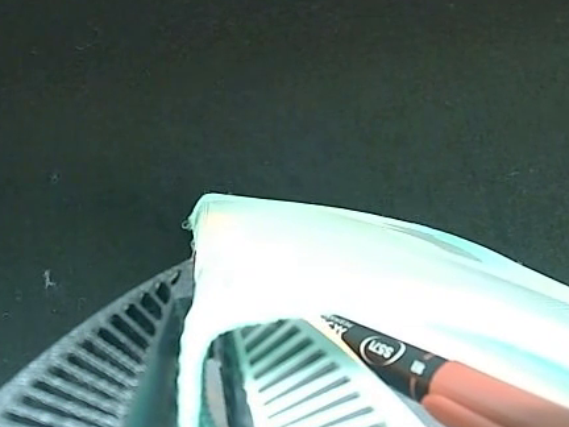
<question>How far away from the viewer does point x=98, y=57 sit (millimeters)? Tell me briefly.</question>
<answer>About 302 mm.</answer>
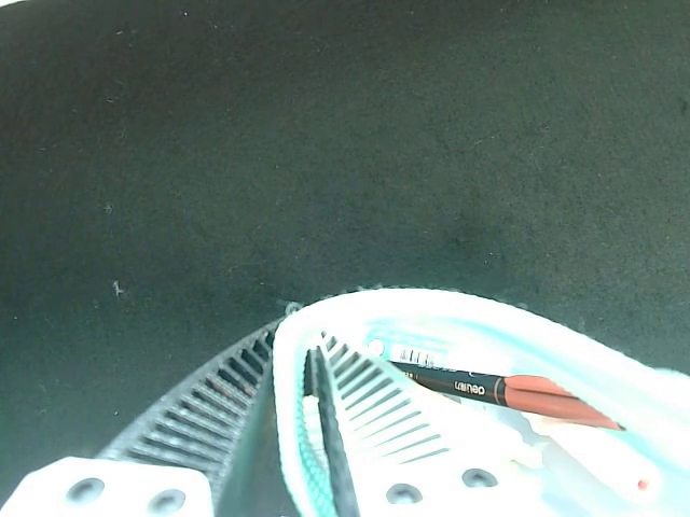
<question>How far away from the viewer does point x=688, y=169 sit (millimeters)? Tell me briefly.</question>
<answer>About 241 mm.</answer>
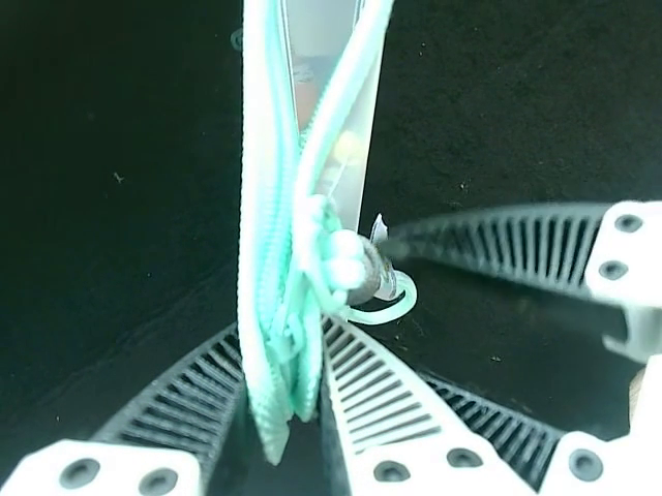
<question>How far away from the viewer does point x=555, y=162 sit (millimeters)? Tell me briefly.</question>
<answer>About 291 mm.</answer>
